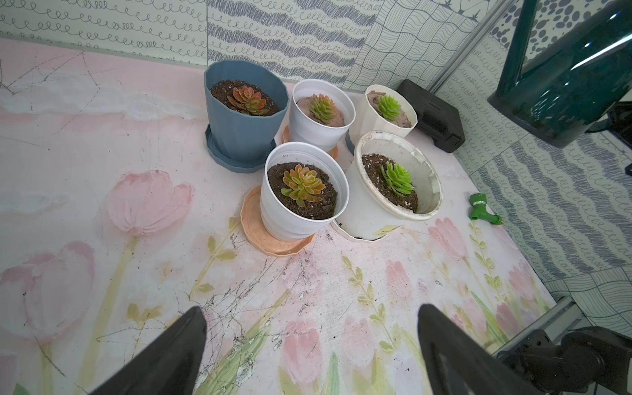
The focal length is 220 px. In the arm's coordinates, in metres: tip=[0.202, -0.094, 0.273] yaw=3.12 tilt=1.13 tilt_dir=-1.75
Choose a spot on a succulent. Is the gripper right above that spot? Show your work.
Succulent: pixel (299, 178)
Where the gripper would land: (248, 351)
Error right in the picture ~ 0.027 m
Error up in the picture ~ 0.188 m
Picture right, in the arm's axes = (cos(yaw), sin(yaw)) = (cos(3.12), sin(3.12)) = (-1.000, 0.022)
Picture up, in the arm's axes = (-sin(yaw), cos(yaw)) = (-0.022, -1.000)
Move = error right * picture right + error up * picture up = 0.027 * (-1.000, 0.022) + 0.188 * (-0.022, -1.000) = (-0.031, -0.187) m
New position = tip + move = (0.202, -0.094) + (-0.031, -0.187) = (0.171, -0.281) m
Length of the move = sqrt((-0.031)**2 + (-0.187)**2) = 0.190 m
Lined up (within 0.02 m)? 0.190 >= 0.02, so no
